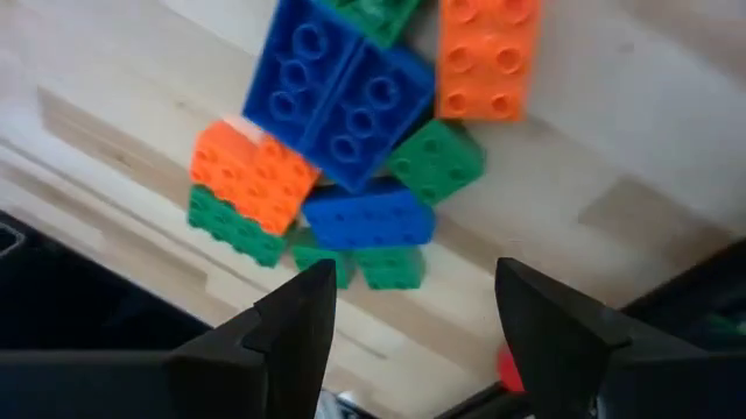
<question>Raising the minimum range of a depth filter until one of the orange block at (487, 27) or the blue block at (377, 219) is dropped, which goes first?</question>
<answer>the orange block</answer>
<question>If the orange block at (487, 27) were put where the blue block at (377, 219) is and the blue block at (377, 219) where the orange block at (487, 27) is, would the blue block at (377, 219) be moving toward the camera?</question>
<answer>yes</answer>
